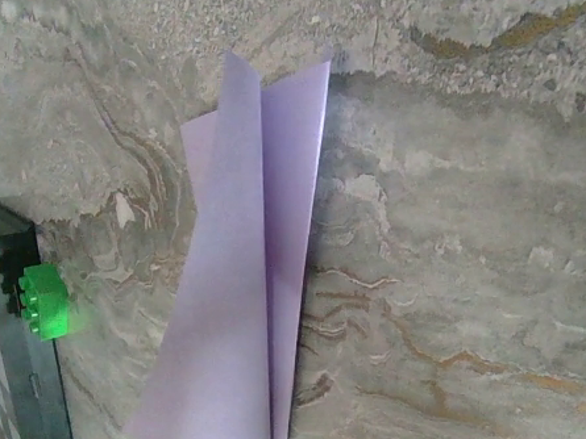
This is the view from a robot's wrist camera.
the small green block seen at (45,299) width: 0.03 meters.
the small green block seen at (45,299) overall length: 0.06 meters.
depth reading for the checkered board seen at (12,364): 0.41 meters.
the checkered board seen at (12,364) to the grey marble table seen at (523,233) straight line: 0.42 meters.
farther from lens, the small green block seen at (45,299) or the grey marble table seen at (523,233): The small green block.
